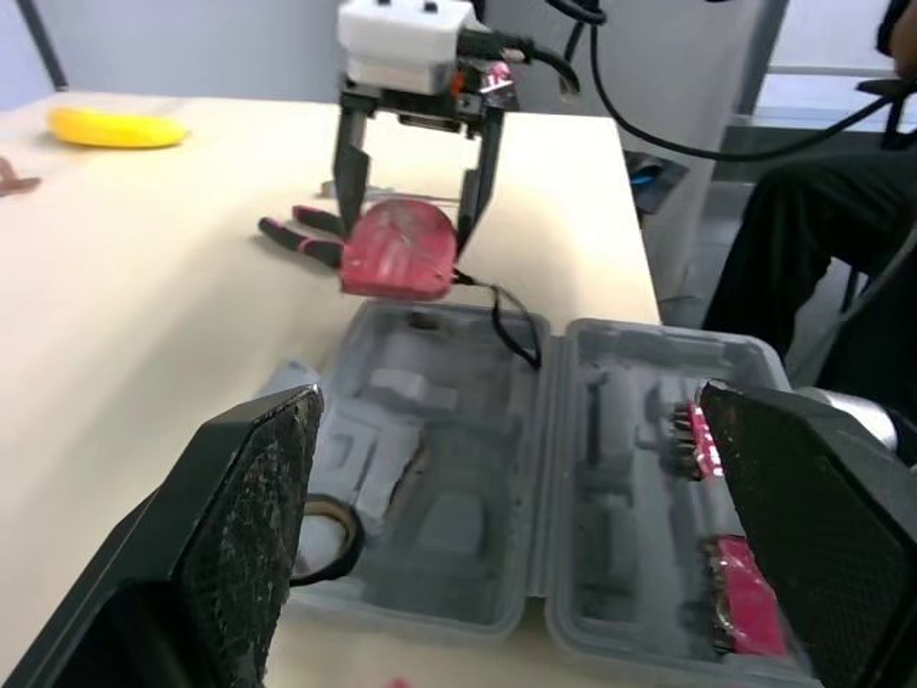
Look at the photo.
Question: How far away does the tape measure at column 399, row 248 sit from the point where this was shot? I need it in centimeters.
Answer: 29 centimeters

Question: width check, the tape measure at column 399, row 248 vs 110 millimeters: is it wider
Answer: no

